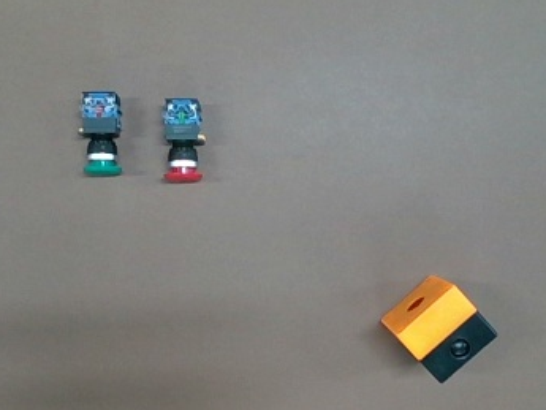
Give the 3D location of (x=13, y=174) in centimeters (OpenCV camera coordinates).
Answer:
(-26.9, -3.1, 62.7)

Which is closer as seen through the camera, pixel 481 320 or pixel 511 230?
pixel 481 320

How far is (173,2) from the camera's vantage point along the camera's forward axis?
2.067ft

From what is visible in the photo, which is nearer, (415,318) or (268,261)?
(415,318)

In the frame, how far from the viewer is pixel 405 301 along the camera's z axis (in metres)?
0.635

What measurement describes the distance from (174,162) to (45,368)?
0.866ft

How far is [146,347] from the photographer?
63.7 cm

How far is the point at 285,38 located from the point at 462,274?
30.3 cm

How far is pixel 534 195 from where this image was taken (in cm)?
64.9

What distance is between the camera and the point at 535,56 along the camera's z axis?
0.645 m

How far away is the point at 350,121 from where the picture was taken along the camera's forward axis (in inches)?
25.20

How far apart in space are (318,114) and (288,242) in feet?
0.438

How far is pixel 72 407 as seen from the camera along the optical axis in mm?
635

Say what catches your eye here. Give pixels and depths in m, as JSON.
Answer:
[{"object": "red-capped button", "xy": [182, 140], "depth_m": 0.607}, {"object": "green-capped button", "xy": [102, 135], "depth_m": 0.607}]

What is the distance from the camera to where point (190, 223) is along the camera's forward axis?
0.636 meters

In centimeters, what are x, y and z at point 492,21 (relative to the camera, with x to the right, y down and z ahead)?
(21.8, -18.0, 64.3)

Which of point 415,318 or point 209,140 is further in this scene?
point 209,140

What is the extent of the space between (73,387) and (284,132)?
352 mm
